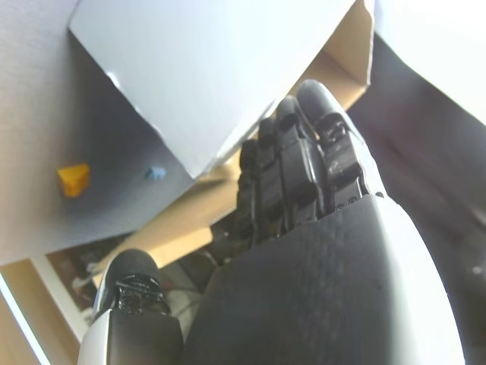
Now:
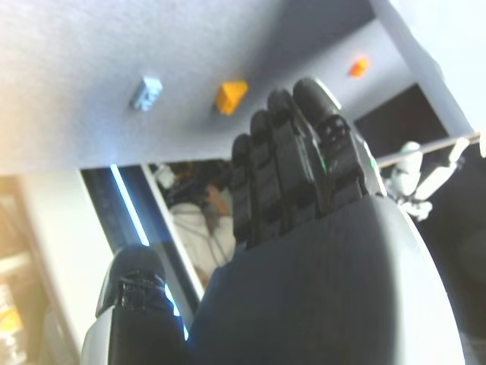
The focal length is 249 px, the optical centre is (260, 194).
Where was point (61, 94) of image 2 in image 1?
out of view
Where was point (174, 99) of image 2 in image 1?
[4, 195]
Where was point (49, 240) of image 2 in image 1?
out of view
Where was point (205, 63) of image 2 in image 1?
[21, 157]
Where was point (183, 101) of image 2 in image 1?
[17, 194]
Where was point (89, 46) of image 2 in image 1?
out of view
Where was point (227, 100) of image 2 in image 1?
[65, 185]
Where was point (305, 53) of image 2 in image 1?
[141, 129]
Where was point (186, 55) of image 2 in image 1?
out of view
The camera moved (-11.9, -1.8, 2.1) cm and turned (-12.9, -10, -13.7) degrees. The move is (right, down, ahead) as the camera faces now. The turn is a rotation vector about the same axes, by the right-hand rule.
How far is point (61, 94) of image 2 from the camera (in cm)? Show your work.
In image 1: out of view, so can't triangulate
Depth by eye ≈ 19.6 cm
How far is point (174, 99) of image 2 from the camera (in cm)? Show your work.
In image 1: (4, 195)
Lens distortion: too large to triangulate
Depth by eye ≈ 27.0 cm
